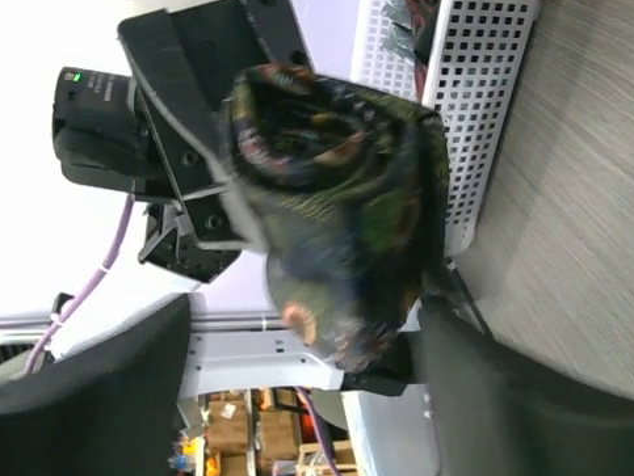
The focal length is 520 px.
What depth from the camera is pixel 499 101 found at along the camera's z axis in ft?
1.54

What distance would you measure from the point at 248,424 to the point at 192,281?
12.900ft

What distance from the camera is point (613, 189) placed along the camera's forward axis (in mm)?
360

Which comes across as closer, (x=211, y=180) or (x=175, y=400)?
(x=175, y=400)

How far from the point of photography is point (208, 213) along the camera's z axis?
8.66 inches

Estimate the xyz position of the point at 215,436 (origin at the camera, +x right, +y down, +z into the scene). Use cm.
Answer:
(-77.7, 152.2, 393.5)

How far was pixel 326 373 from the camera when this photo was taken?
551 mm

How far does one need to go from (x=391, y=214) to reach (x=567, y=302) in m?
0.34

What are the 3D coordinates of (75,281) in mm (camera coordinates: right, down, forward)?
(-391, 70, 827)

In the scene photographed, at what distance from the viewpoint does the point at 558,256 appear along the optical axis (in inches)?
16.55

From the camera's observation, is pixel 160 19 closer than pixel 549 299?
Yes

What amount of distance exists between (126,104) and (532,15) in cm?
34.6

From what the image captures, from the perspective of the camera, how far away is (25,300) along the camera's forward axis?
32.77 inches

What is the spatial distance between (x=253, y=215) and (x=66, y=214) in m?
0.70

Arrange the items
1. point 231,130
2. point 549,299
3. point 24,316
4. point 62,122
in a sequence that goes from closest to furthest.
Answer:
point 231,130 → point 62,122 → point 549,299 → point 24,316

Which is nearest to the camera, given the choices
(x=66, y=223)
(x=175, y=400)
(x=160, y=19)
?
(x=175, y=400)

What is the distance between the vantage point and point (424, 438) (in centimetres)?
70.5

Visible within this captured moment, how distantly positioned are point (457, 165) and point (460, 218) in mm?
67

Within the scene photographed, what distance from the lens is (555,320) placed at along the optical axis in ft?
1.39

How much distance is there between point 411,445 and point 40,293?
630 millimetres

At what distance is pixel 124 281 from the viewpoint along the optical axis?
0.39m

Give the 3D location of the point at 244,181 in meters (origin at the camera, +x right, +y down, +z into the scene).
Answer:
(-0.019, -0.015, 0.135)

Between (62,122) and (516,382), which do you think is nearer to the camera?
(516,382)
